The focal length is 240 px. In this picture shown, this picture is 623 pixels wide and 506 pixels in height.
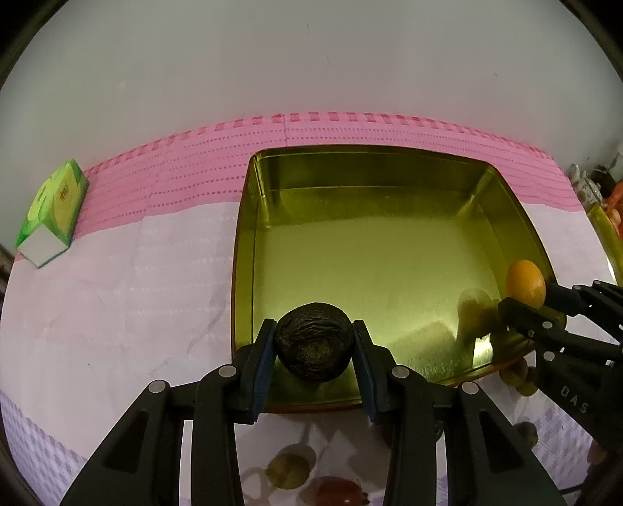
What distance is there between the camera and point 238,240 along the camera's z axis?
133 millimetres

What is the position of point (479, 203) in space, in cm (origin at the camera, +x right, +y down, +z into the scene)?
(18.6, -6.7, 21.4)

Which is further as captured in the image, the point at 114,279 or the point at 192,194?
the point at 192,194

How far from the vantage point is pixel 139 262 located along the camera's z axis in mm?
177

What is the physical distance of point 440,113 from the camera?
0.280 metres

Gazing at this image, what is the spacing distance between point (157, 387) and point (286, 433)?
0.093m

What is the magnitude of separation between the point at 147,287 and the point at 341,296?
6.23 inches

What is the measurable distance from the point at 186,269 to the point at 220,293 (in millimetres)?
39

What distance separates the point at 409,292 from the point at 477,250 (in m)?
0.092

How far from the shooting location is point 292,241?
18.8cm

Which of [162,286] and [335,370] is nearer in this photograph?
[335,370]

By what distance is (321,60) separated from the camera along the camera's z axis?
216 millimetres

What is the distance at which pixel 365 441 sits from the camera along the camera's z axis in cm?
11.8

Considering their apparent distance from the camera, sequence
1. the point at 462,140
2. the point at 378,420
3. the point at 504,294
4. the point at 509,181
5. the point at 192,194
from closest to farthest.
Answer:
the point at 378,420 < the point at 504,294 < the point at 192,194 < the point at 509,181 < the point at 462,140

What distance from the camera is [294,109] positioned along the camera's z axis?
0.902 ft

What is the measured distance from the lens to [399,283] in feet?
0.563

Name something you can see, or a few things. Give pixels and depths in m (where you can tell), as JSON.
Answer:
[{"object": "dark wrinkled fruit", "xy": [314, 345], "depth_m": 0.103}, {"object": "green box", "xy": [53, 212]}, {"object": "orange", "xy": [525, 280]}]

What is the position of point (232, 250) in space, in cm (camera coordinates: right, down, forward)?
(-6.3, -1.0, 18.3)
